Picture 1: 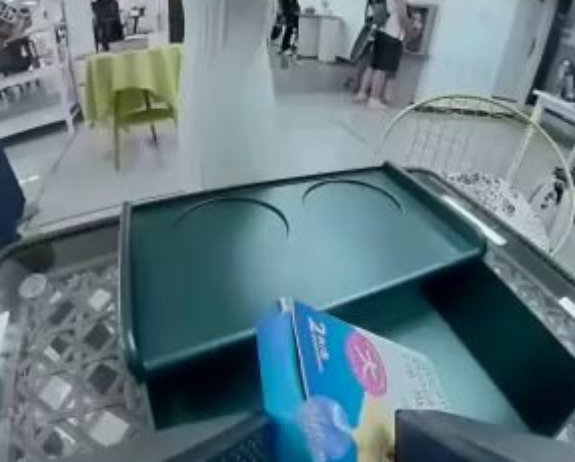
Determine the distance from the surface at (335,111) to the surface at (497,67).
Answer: Roughly 2.68 m.
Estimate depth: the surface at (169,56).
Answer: Roughly 1.61 m.
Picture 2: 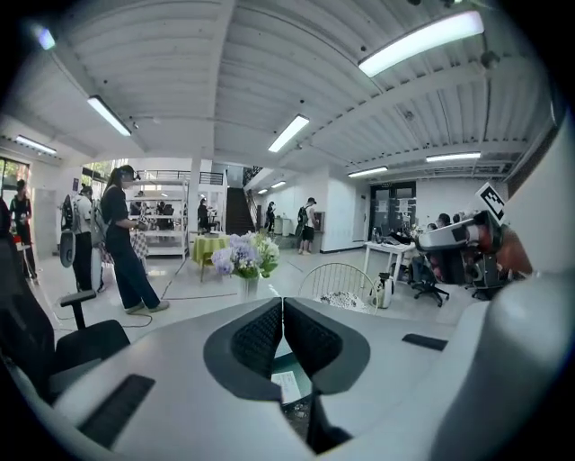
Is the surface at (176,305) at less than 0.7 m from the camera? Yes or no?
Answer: No.
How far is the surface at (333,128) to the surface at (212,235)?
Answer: Roughly 2.79 m.
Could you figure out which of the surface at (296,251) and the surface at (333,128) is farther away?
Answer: The surface at (296,251).
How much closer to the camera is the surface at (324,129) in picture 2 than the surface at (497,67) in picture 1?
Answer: 1.24 m.
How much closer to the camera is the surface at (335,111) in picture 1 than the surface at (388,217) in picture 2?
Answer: 1.16 m.
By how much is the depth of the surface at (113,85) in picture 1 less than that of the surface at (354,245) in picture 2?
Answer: 3.28 m.
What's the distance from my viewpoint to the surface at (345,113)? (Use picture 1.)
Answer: Roughly 3.19 m.
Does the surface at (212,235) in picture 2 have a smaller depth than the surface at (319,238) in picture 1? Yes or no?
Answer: No.
